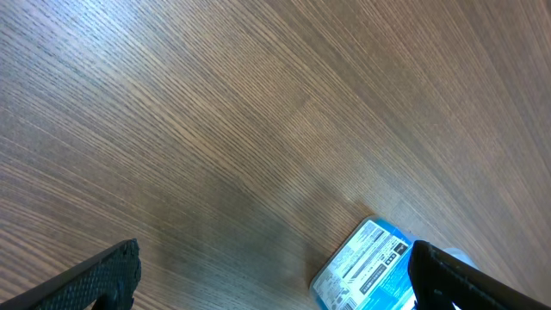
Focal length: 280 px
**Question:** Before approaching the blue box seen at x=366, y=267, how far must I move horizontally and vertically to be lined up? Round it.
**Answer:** Right by 9 cm, down by 14 cm

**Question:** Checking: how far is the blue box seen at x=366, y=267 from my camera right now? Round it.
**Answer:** 27 cm

